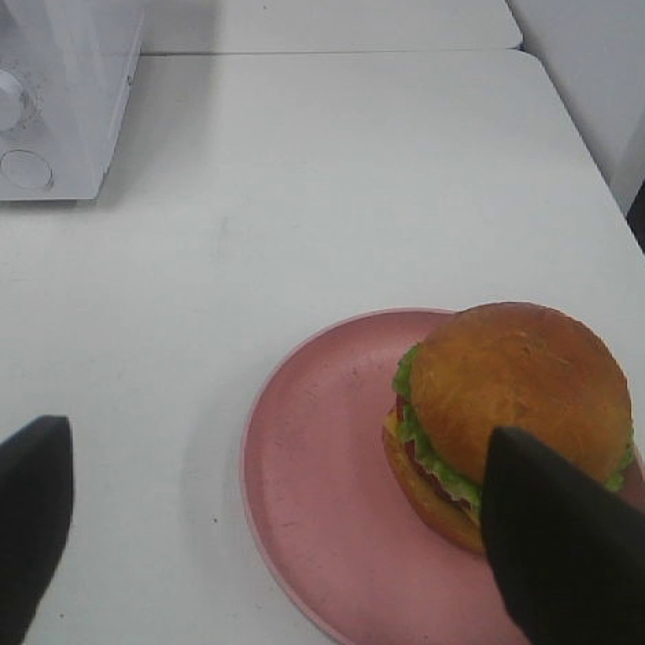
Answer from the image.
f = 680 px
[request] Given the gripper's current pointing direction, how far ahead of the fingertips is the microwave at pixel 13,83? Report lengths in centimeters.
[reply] 37.1 cm
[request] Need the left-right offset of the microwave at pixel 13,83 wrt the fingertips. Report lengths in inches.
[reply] 6.8 in left
